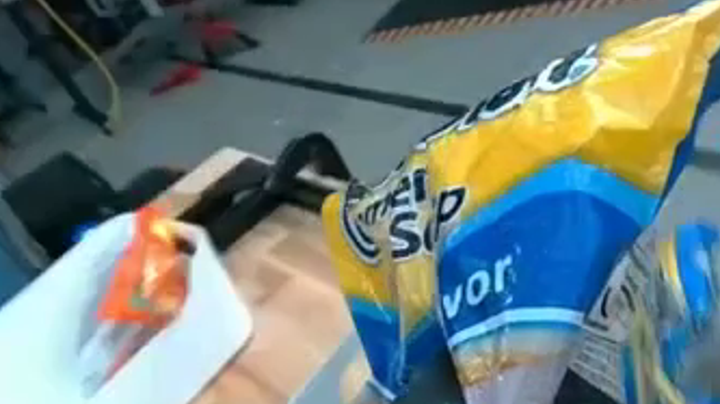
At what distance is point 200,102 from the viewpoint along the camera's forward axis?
13.217ft

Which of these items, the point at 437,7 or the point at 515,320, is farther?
the point at 437,7

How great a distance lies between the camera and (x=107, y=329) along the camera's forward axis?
0.468 metres

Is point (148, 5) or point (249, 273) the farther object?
point (148, 5)

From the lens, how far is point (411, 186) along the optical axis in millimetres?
110

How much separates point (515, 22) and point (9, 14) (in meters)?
2.866

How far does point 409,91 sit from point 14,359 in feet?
8.472

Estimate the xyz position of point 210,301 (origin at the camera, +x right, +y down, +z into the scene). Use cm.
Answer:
(-9.7, 6.7, 47.3)

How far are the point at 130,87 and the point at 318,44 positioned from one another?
60.86 inches

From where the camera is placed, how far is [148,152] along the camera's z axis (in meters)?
3.715

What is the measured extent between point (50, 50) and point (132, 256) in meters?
4.373

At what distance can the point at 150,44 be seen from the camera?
4.895m

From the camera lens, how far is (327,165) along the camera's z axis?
0.646 meters

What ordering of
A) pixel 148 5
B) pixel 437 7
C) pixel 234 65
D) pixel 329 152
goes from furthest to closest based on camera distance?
pixel 148 5 > pixel 234 65 > pixel 437 7 > pixel 329 152

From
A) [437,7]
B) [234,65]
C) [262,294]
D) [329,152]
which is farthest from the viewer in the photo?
[234,65]

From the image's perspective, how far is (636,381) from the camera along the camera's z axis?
10.9 centimetres

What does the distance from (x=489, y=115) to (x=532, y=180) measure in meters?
0.015

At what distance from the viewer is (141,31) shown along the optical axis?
4817 millimetres

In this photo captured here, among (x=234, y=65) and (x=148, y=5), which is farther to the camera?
(x=148, y=5)

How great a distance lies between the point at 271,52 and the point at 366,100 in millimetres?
1260

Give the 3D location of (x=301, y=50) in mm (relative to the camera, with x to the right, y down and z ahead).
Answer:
(-301, -816, 4003)

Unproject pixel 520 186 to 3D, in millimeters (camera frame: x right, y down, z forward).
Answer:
(21, -2, 89)

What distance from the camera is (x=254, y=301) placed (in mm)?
533
